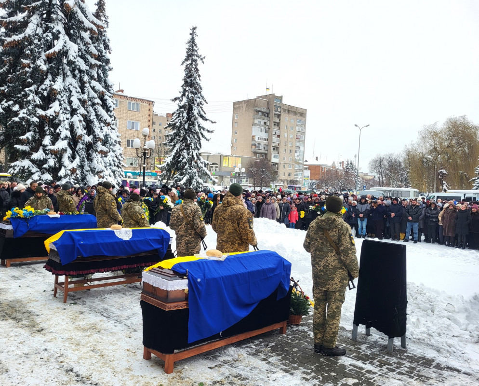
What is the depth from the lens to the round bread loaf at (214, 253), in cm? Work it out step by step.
Opposite edges: (205, 252), (223, 254)
Real span across the view ≈ 23.2 cm
Apparent span = sqrt((223 - 205)^2 + (254 - 252)^2) = 18 px
Focal length ≈ 370 px
Depth = focal length * real span / apparent span = 370 * 23.2 / 18 = 476.9 cm
